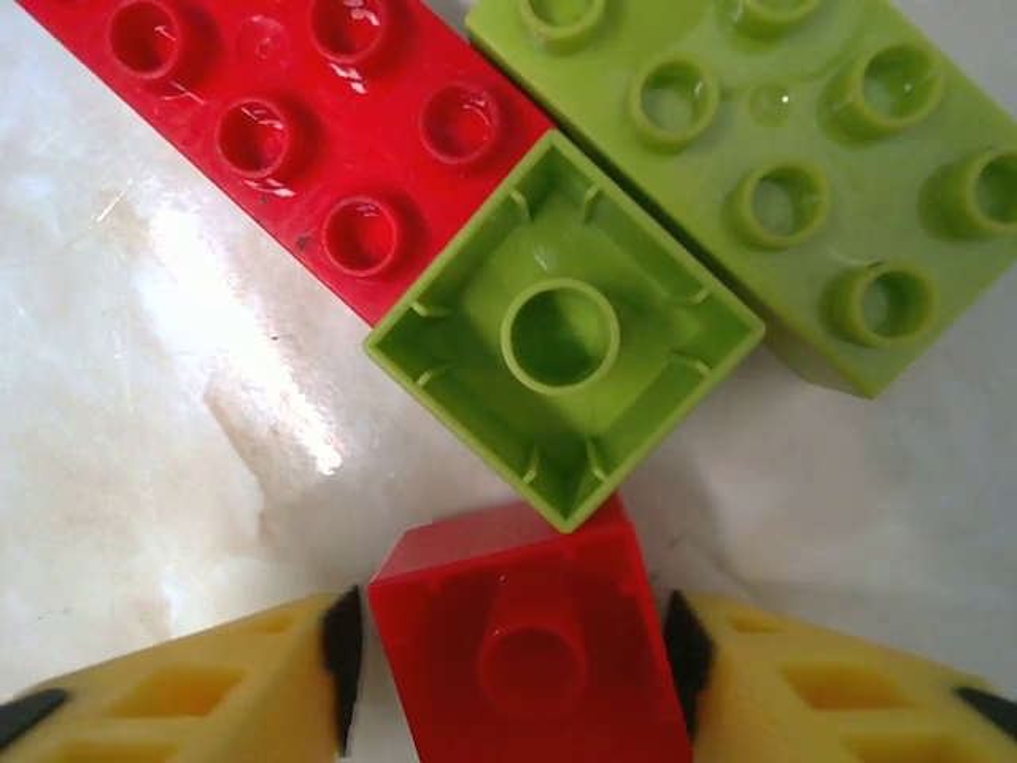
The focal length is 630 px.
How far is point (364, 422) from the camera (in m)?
0.094
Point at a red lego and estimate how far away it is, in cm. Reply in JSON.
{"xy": [520, 627], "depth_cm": 6.6}
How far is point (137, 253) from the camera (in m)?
0.093
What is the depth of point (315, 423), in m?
0.095
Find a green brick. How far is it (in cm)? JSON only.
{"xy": [563, 334], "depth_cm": 8.2}
